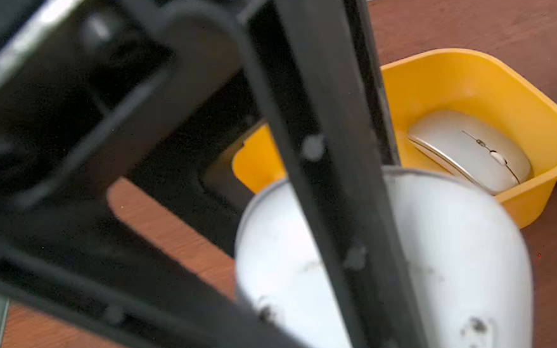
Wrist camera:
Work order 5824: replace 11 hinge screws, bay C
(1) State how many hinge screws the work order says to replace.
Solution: The work order says to replace 11 hinge screws.
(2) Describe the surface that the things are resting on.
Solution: It is a reddish-brown surface that looks like wood.
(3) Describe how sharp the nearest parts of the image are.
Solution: The dark parts closest to the camera are blurry and out of focus.
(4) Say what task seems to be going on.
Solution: The gripper seems to be handling a white rounded object next to a yellow container, though the exact task isn't clear.
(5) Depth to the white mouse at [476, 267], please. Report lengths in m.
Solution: 0.064 metres.
